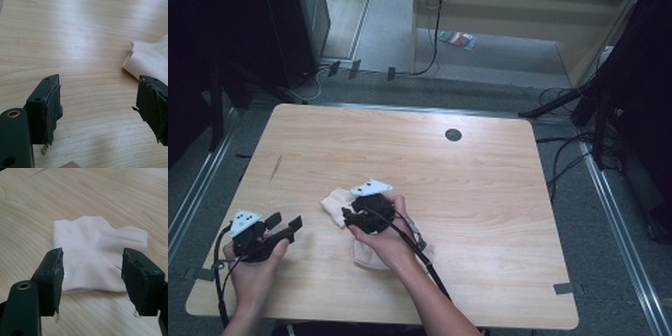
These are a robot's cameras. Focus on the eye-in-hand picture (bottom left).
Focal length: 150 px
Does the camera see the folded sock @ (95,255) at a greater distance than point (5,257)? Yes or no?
No

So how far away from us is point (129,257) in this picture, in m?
Depth: 0.091 meters.

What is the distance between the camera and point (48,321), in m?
That's 0.141 meters.

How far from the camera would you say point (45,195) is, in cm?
Somewhere near 24.6 centimeters.

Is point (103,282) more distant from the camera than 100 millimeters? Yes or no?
Yes

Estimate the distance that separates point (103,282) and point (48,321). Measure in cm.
Just about 6.3 centimeters.

